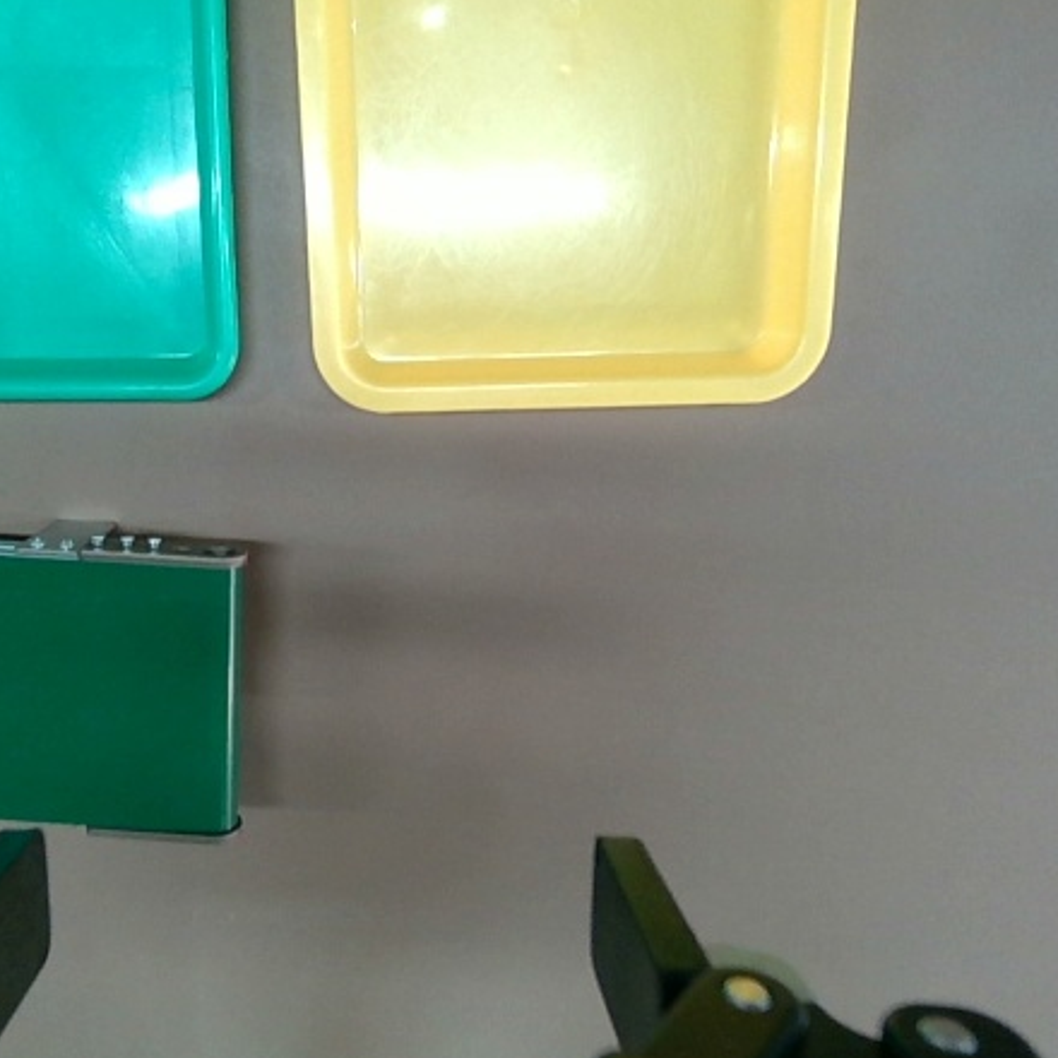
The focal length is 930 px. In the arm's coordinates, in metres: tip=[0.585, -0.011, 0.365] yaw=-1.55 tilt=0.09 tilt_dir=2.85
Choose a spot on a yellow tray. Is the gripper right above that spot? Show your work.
Yellow tray: at (573, 143)
Spot straight below the gripper: (383, 494)
Offset right in the image ≈ 0.101 m
Offset up in the image ≈ 0.185 m
Image right, in the arm's axes = (cos(yaw), sin(yaw)) = (cos(-1.55), sin(-1.55)) = (0.021, -1.000)
Image up, in the arm's axes = (-sin(yaw), cos(yaw)) = (1.000, 0.021)
Move = offset right × image right + offset up × image up = 0.101 × (0.021, -1.000) + 0.185 × (1.000, 0.021) = (0.187, -0.097) m
New position = tip + move = (0.585, -0.011) + (0.187, -0.097) = (0.772, -0.108) m
Length of the move = √(0.187² + (-0.097)²) = 0.211 m
Lined up (within 0.02 m)? 0.211 ≥ 0.02, so no
